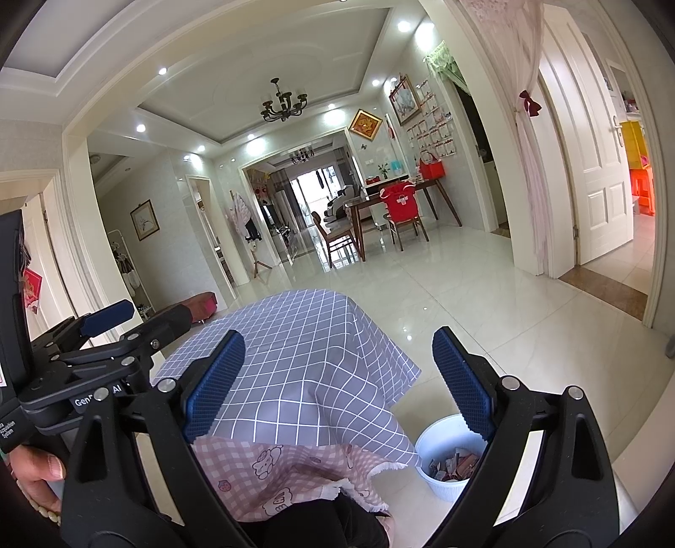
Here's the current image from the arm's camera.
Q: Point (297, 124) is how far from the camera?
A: 4.21 m
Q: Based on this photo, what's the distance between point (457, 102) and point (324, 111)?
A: 2.71 m
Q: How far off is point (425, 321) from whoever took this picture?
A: 1.57 m
